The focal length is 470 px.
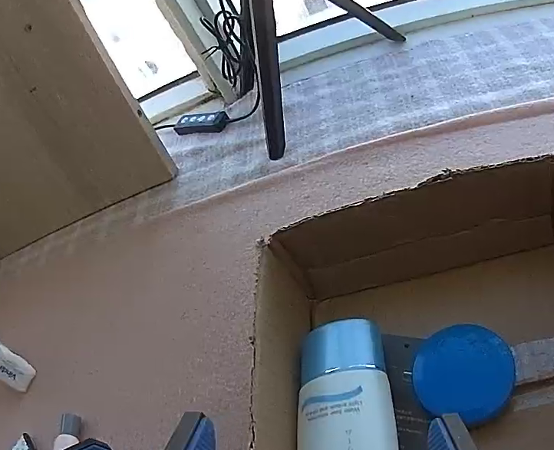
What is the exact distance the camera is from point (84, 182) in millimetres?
467

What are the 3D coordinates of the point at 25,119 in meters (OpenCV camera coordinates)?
(-0.253, -0.115, 0.424)

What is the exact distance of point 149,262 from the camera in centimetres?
38.7

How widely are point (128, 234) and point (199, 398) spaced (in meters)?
0.202

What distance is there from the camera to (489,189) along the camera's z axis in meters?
0.220

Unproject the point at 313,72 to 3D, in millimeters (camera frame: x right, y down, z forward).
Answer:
(36, -162, 483)

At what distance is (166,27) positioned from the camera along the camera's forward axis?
50.2 cm

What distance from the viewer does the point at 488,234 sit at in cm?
23.8

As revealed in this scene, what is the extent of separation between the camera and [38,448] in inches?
12.18

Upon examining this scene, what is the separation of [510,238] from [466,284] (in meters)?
0.036

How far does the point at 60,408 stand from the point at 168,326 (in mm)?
117

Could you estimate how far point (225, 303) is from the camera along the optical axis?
317 mm

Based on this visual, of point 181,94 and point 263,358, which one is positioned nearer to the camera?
point 263,358

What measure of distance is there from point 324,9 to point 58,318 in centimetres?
42.4

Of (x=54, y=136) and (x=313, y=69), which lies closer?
(x=54, y=136)

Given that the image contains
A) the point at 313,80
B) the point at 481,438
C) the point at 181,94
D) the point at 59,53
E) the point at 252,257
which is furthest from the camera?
the point at 181,94

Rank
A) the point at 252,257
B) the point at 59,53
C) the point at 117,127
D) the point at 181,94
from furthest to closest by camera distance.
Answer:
the point at 181,94 > the point at 117,127 > the point at 59,53 > the point at 252,257

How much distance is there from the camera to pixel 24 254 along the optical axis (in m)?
0.518

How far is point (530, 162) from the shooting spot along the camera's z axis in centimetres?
20.6

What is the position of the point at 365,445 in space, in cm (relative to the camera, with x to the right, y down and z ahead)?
(3.6, 8.9, 17.6)

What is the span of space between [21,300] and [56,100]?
0.694ft

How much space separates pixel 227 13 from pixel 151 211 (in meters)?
0.202

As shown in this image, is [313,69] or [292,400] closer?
[292,400]
